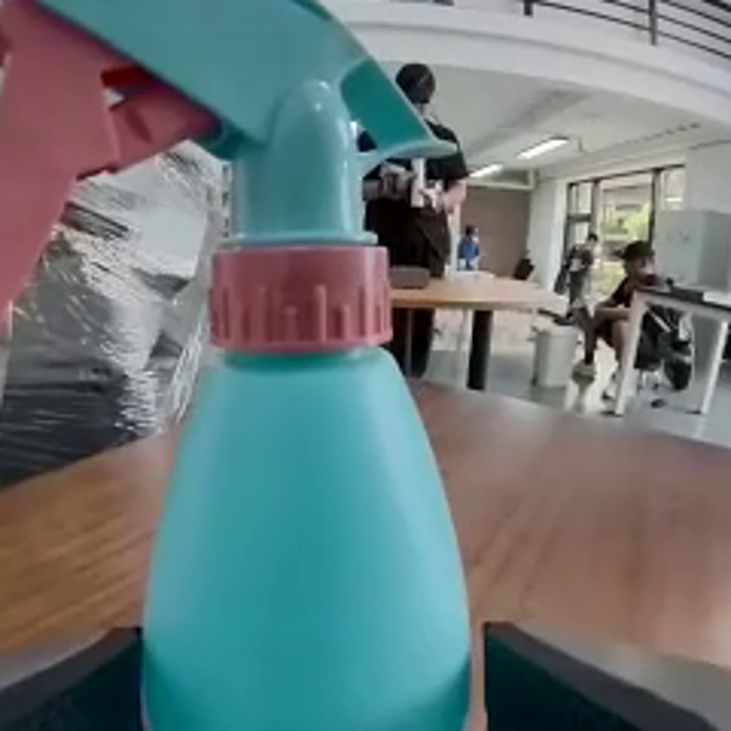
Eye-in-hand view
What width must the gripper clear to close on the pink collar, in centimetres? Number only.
1.6
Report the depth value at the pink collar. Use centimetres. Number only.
6.6
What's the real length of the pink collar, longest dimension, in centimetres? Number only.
2.9
